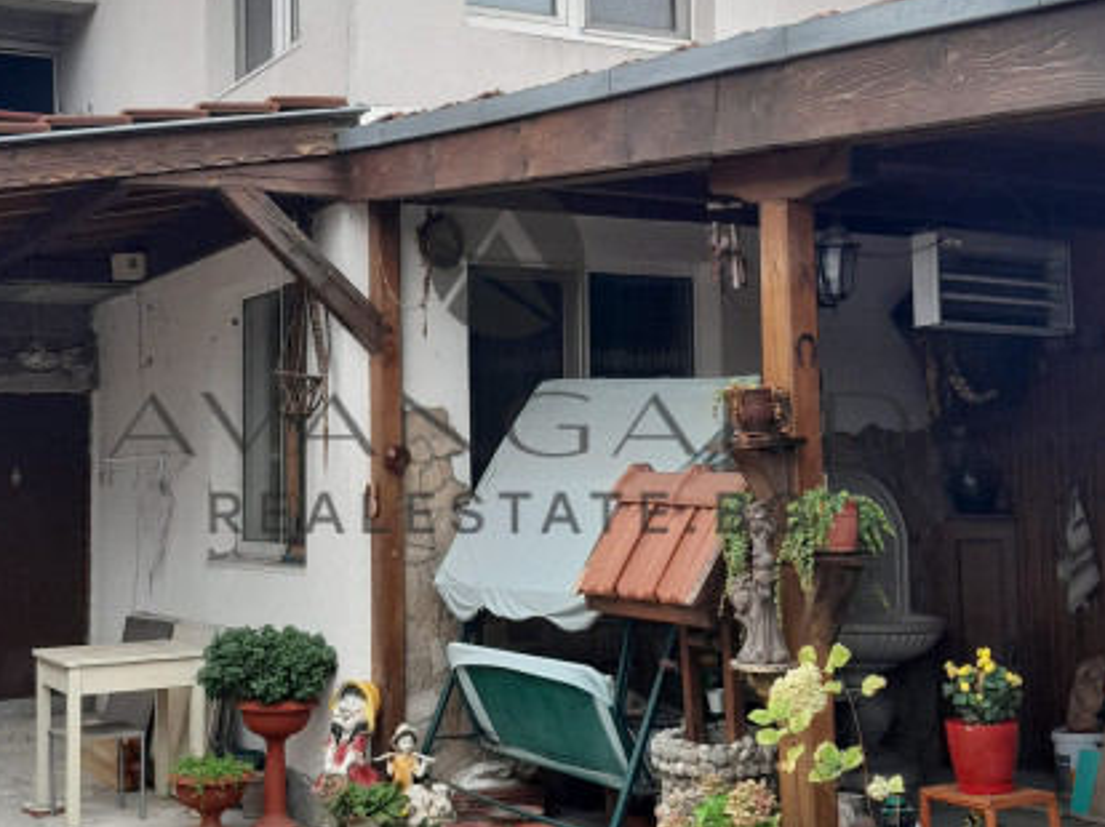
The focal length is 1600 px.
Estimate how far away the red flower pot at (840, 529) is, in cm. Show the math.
Opposite edges: (846, 499), (842, 554)
Physical span ≈ 15.4 cm
Span in the image = √((846 - 842)² + (554 - 499)²) = 55 px
Depth = focal length · physical span / span in the image = 1600 · 15.4 / 55 = 448.0 cm
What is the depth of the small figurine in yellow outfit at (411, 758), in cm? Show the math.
Opposite edges: (394, 730), (427, 776)
Physical span ≈ 22.8 cm
Span in the image = √((427 - 394)² + (776 - 730)²) = 57 px
Depth = focal length · physical span / span in the image = 1600 · 22.8 / 57 = 640.0 cm
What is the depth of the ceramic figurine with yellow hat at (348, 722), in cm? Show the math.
Opposite edges: (359, 680), (344, 777)
Physical span ≈ 39.9 cm
Span in the image = √((359 - 344)² + (777 - 680)²) = 98 px
Depth = focal length · physical span / span in the image = 1600 · 39.9 / 98 = 651.4 cm
